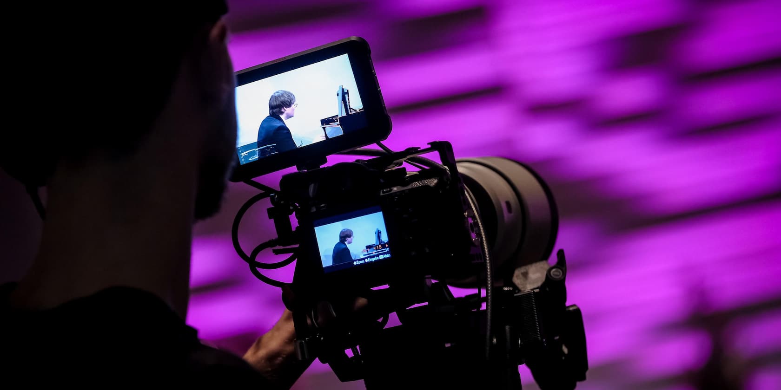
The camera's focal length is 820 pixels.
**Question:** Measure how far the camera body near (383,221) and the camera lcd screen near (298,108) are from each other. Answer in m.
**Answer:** 0.123 m

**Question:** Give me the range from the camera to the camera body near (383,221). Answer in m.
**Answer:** 0.592 m

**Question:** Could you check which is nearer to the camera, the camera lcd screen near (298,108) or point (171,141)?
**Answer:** Point (171,141)

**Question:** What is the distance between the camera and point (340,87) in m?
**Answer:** 0.630 m

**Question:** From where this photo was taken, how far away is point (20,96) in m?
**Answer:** 0.437 m

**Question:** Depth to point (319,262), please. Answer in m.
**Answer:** 0.602 m

